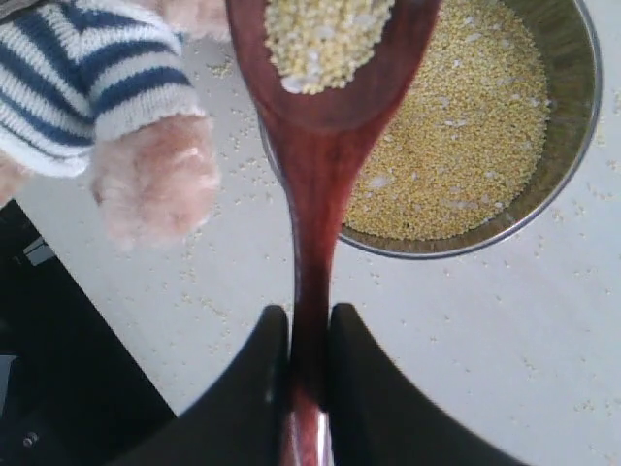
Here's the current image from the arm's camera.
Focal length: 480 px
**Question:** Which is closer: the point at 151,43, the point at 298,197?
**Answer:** The point at 298,197

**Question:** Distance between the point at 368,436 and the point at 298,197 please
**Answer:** Approximately 48 millimetres

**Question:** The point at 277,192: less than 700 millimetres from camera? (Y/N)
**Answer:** Y

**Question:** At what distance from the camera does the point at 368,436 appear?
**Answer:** Approximately 66 millimetres

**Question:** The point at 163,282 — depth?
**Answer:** Approximately 323 millimetres

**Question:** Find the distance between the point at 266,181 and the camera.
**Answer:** Approximately 292 millimetres

